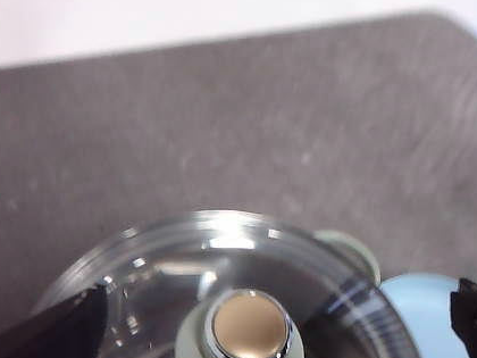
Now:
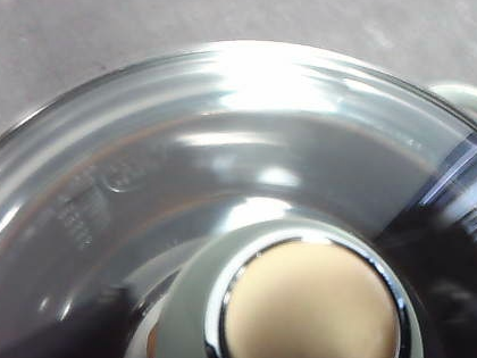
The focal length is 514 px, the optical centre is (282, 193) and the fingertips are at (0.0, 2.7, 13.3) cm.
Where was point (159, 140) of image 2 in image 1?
[155, 268]
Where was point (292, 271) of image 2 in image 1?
[240, 306]
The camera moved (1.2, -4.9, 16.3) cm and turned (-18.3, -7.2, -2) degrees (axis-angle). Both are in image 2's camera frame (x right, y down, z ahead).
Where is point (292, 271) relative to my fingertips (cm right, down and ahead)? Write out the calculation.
In image 1: (240, 306)
Lens distortion: small
With the camera's turn undone = (240, 306) rotated by (18.3, 7.2, 2) degrees = (304, 139)
Shift in y = 139 - 271 = -132 px
Pixels from centre = 139 - 193 = -54 px
Depth = (focal length × move down - pixels from centre × move ahead) / shift = (514 × (-4.9) - (-54) × 16.3) / (-132) = (-2518.6 - (-880.2)) / (-132) = -1638.4 / (-132) = 12.4 cm
Right of the camera = (x - centre x) × depth / focal length = (292 - 282) × 12.4 / 514 = 0.2 cm
Down from the camera = (y - centre y) × depth / focal length = (271 - 193) × 12.4 / 514 = 1.9 cm
From the fingertips = (right, down, depth) - fingertips = (0.2, 1.9, 12.4) - (0.0, 2.7, 13.3) = (0.2, -0.8, -0.9) cm
Between the fingers? maybe
